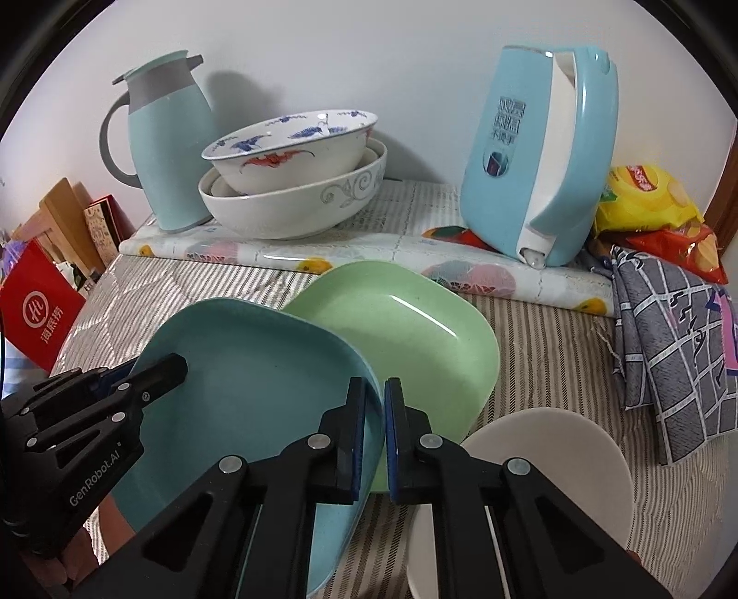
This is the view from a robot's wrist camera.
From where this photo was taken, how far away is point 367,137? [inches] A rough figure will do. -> 9 inches
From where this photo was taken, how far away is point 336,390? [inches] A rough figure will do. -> 5 inches
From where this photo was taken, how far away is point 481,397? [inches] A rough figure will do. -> 6 inches
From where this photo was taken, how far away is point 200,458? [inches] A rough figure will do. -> 5 inches
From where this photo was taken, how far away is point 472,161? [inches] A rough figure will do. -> 9 inches
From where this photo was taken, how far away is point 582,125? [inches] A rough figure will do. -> 4 inches
